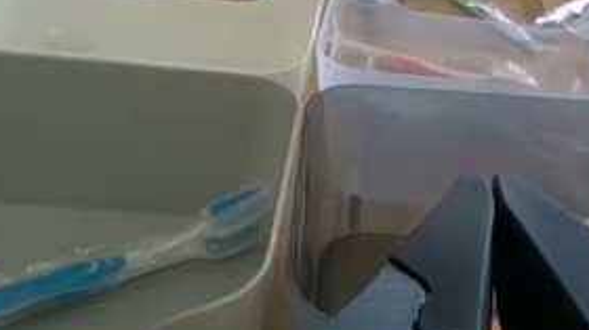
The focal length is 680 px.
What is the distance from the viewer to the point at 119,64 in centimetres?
31.4

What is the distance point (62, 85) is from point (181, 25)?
0.137 m

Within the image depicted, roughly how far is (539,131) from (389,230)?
89mm

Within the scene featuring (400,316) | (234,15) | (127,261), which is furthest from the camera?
(234,15)

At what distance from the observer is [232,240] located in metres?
0.313

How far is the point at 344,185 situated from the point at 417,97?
2.23 inches

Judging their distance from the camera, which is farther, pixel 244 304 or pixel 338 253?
pixel 338 253

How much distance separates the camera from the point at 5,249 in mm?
331

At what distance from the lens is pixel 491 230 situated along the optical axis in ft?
0.279

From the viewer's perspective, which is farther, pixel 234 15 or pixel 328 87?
pixel 234 15

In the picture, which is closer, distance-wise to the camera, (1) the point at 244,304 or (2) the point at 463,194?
(2) the point at 463,194

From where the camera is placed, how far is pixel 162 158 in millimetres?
335

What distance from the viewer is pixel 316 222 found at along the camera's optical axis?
0.325 meters

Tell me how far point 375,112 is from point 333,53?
18.0 cm

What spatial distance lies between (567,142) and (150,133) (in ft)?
0.638

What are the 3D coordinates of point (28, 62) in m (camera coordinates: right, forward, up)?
(-0.111, 0.318, 0.045)

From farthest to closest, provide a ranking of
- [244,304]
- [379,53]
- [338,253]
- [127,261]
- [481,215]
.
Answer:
[379,53]
[338,253]
[127,261]
[244,304]
[481,215]

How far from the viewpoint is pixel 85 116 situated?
32.9cm

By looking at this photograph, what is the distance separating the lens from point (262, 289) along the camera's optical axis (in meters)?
0.217

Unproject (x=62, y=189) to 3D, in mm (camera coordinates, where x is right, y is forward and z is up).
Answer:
(-105, 350, -10)

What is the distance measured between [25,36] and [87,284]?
0.705ft

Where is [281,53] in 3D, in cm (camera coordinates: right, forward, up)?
(-0.7, 43.6, 7.0)

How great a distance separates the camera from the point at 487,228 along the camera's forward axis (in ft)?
0.275
